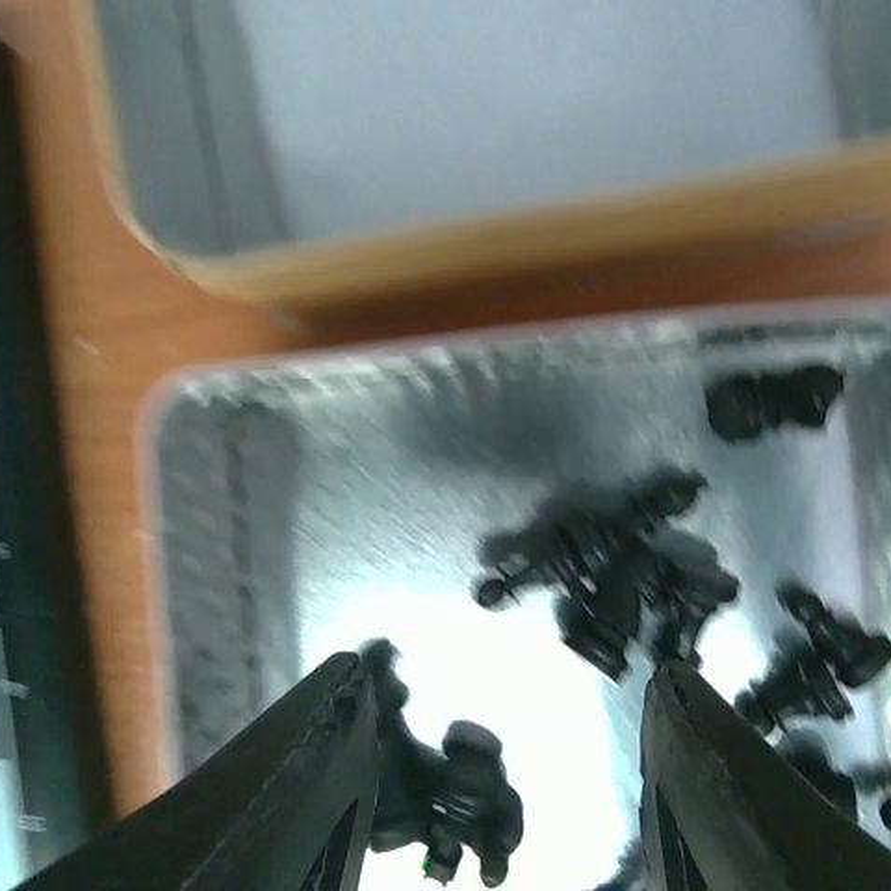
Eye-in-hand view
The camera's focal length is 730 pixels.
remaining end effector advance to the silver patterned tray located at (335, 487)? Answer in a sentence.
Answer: Depth-wise, along the approach, the silver patterned tray located at (335, 487) lies in front of the fingers by 85 mm.
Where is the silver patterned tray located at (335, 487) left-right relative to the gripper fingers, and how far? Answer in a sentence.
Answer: The lateral move that lines the hand up with the silver patterned tray located at (335, 487) is 45 mm left.
